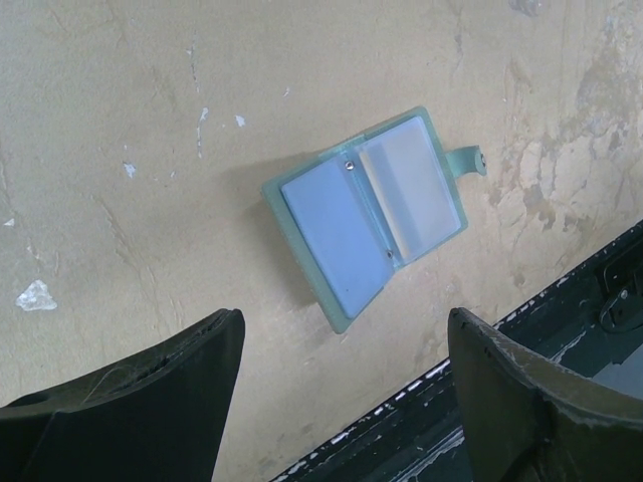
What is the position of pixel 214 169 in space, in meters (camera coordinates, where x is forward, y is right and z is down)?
(0.275, -0.065, -0.044)

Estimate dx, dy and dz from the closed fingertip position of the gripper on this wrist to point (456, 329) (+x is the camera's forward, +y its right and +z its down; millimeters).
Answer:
(-18, 34, 1)

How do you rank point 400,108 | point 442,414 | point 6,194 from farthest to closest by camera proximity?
1. point 442,414
2. point 400,108
3. point 6,194

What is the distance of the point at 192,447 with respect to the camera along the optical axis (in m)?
0.106

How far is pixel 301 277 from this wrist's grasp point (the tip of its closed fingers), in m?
0.153

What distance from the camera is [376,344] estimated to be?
32.4 cm

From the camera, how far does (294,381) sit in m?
0.303

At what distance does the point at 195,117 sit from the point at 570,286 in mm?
359

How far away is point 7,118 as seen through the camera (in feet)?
0.781

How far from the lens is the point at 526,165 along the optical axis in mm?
366

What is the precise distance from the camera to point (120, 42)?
0.253 m

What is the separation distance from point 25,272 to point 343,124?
206 millimetres

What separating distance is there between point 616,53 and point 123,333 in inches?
19.36

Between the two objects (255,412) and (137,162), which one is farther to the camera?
(255,412)

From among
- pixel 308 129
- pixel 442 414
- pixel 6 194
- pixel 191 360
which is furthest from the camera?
pixel 442 414

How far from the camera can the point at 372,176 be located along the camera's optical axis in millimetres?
301

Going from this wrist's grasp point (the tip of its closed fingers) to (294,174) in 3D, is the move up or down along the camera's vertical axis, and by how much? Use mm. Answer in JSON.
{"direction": "up", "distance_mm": 66}

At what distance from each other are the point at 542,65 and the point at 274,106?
0.815ft

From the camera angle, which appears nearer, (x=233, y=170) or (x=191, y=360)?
(x=191, y=360)

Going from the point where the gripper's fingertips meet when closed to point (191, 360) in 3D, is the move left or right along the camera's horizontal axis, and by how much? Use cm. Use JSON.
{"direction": "left", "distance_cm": 3.9}

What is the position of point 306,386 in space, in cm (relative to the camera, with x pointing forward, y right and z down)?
(30.7, -1.0, 10.3)

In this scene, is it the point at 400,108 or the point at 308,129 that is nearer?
the point at 308,129

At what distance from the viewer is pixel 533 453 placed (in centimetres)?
7.1

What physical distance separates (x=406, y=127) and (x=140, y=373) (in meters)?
0.263

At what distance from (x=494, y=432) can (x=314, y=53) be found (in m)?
0.265

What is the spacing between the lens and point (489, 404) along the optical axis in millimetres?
97

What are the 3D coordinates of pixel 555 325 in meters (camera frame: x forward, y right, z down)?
(0.388, 0.223, 0.081)
